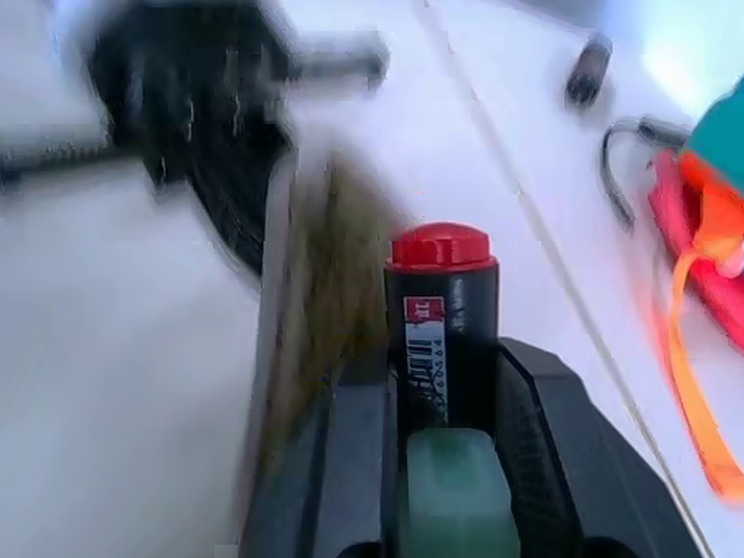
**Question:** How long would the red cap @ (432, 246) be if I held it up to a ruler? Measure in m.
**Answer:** ~0.016 m.

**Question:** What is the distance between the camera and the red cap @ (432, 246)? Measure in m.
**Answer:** ~0.089 m.

